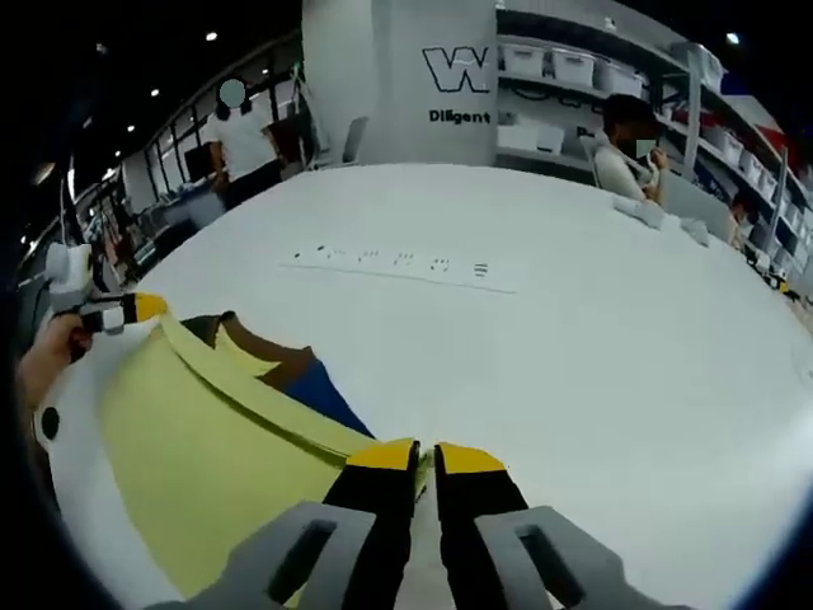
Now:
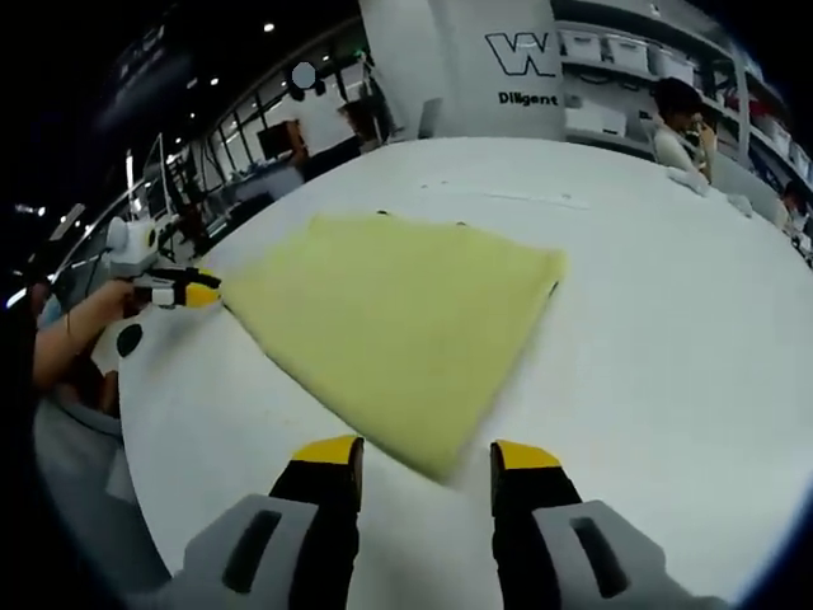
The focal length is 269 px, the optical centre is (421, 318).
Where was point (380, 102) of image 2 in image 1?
[307, 121]
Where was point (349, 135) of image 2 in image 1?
[271, 158]
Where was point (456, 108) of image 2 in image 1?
[384, 127]
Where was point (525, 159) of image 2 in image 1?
[437, 197]
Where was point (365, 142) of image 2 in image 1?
[287, 166]
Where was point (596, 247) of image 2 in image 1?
[510, 379]
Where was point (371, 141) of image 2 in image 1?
[294, 164]
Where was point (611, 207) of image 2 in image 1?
[543, 279]
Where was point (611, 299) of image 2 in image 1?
hidden
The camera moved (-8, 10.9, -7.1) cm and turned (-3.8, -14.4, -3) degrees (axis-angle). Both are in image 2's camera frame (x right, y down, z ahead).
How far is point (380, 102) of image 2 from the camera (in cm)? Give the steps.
Match in image 1: (307, 121)
Lens distortion: too large to triangulate
Depth ≈ 178.6 cm
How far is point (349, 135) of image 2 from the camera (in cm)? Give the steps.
Match in image 1: (271, 158)
Lens distortion: too large to triangulate
Depth ≈ 166.5 cm
